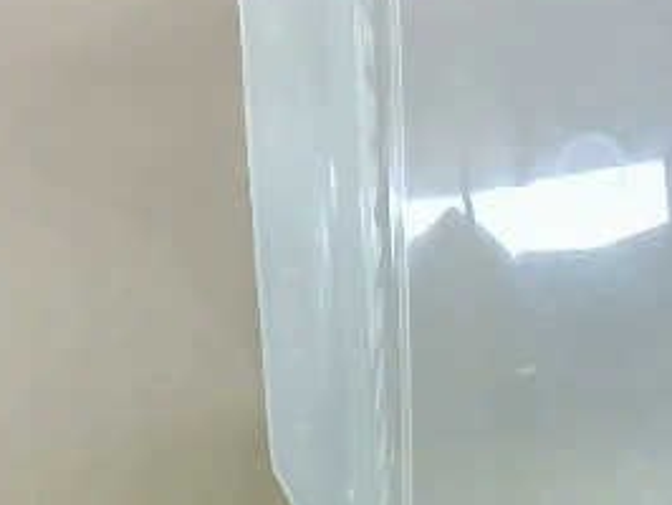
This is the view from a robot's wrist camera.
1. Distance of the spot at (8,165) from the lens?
22 cm or so.
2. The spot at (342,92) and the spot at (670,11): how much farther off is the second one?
10 cm more distance.
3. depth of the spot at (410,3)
Approximately 20 cm.
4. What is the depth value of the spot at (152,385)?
22 cm.
